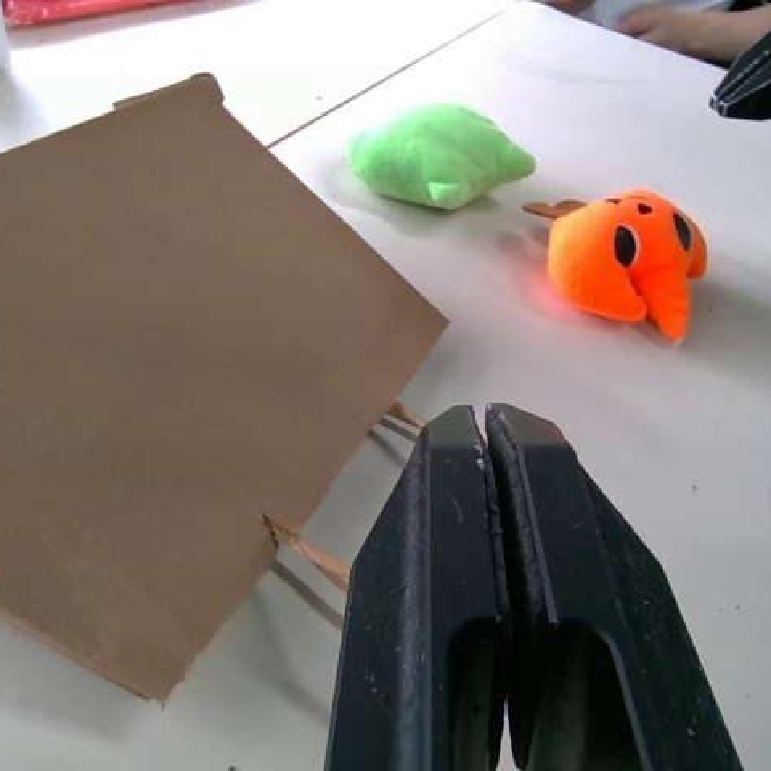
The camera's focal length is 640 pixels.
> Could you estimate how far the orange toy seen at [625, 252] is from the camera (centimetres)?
approx. 32.5 cm
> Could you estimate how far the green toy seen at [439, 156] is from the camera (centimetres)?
approx. 35.3 cm
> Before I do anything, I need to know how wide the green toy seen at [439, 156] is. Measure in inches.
approx. 3.2 in
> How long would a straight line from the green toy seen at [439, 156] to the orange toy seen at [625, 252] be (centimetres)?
approx. 11.4 cm
